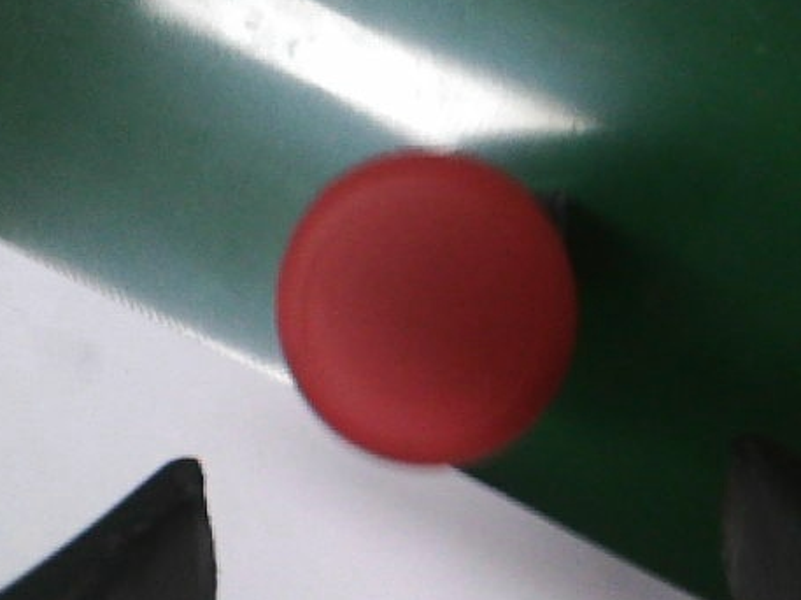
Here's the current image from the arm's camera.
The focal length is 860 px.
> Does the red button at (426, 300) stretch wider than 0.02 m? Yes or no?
Yes.
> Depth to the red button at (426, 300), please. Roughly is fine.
0.09 m.
